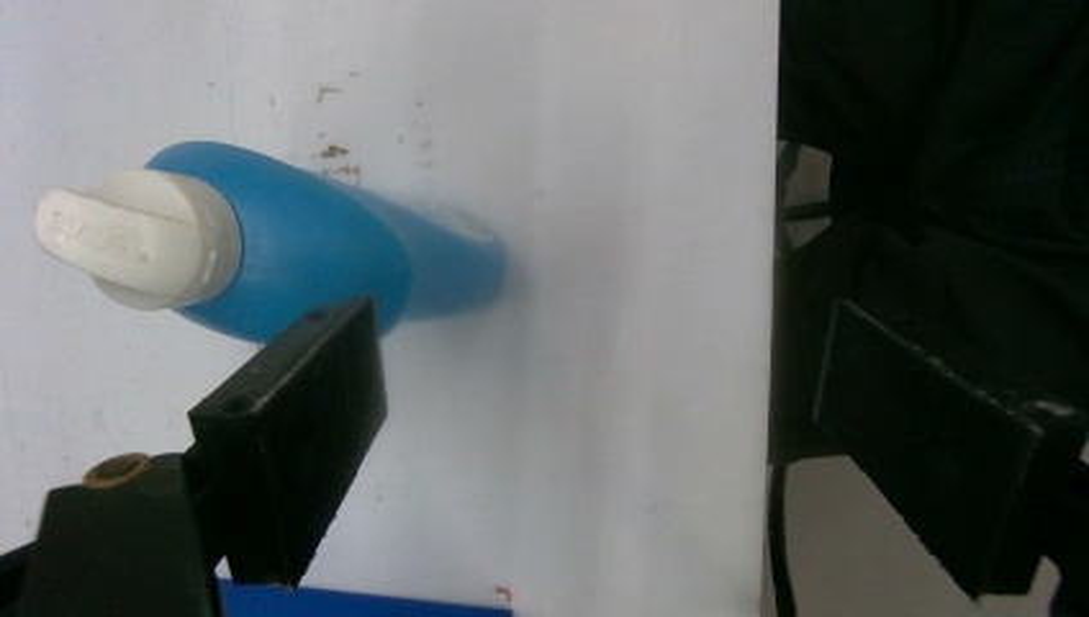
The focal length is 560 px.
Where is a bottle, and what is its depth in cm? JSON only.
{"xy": [217, 235], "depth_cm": 13.0}
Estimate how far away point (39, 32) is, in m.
0.33
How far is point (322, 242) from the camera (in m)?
0.15
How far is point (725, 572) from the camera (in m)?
0.31
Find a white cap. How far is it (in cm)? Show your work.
Position in the image: (145, 230)
Edge pixels: (138, 170), (138, 307)
Span in the image = 307 - 170 = 137 px
True span ~ 3.1 cm
Distance from the camera = focal length * true span / span in the image = 560 * 3.1 / 137 = 12.7 cm
